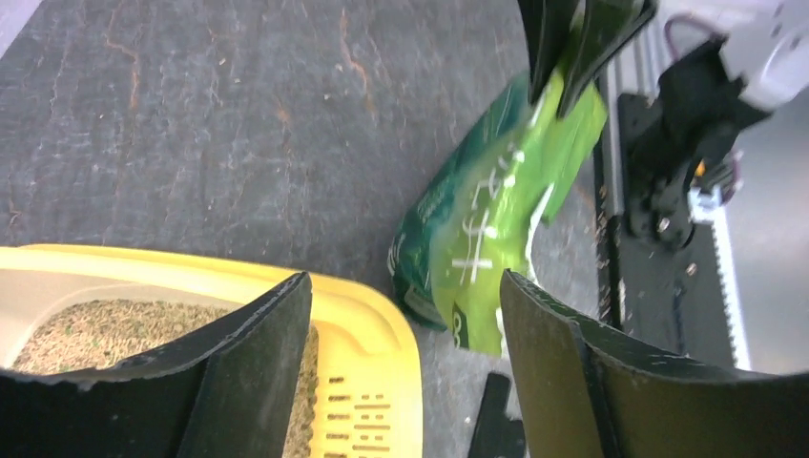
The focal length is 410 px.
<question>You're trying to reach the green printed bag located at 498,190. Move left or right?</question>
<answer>right</answer>
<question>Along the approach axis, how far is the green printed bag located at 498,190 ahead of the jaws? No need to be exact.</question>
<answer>0.08 m</answer>
